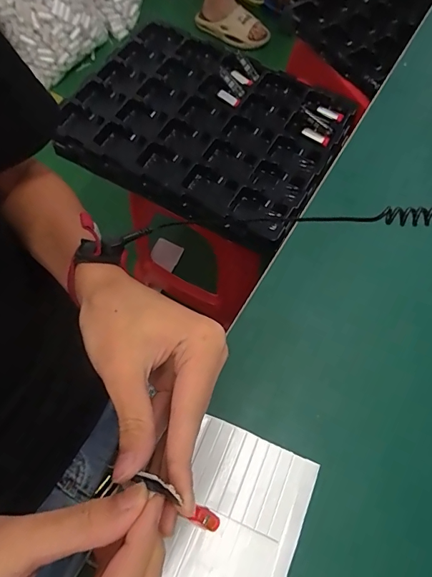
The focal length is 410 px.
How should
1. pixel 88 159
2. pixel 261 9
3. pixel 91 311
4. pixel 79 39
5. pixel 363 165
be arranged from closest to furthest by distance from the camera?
1. pixel 91 311
2. pixel 363 165
3. pixel 88 159
4. pixel 79 39
5. pixel 261 9

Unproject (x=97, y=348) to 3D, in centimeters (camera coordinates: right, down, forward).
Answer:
(-6.7, 3.4, 23.0)

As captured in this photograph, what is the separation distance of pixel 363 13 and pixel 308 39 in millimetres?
157

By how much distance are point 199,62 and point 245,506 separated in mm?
762

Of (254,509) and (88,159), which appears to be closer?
(254,509)

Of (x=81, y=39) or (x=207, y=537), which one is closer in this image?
(x=207, y=537)

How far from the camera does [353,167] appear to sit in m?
0.527

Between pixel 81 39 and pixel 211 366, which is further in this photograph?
pixel 81 39

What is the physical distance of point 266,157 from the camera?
2.137 ft

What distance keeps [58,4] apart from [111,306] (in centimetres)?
144.6

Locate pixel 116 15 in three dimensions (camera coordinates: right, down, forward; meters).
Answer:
(-0.371, -1.022, 1.531)

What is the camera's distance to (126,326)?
8.80 inches

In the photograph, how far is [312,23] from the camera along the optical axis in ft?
2.775

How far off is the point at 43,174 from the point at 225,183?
0.339m

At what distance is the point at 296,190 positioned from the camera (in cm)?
63.9

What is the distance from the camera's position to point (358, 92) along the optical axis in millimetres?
777

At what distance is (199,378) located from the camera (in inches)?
8.31

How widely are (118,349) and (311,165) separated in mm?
558

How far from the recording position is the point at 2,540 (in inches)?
6.87

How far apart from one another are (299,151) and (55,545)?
0.645 m

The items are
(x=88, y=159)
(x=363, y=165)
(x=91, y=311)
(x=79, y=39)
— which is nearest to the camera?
(x=91, y=311)

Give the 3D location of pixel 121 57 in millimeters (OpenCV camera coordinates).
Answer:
(-170, -418, 740)

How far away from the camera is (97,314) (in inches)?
9.40
